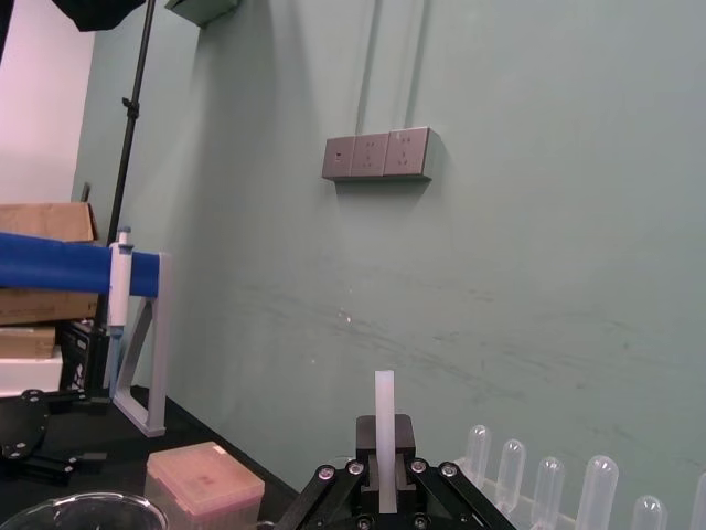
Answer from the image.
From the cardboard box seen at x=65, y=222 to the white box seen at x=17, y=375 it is 567 millimetres.
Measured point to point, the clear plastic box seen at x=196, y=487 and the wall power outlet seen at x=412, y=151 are 626 millimetres apart.
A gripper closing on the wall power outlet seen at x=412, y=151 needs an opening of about 92 millimetres.
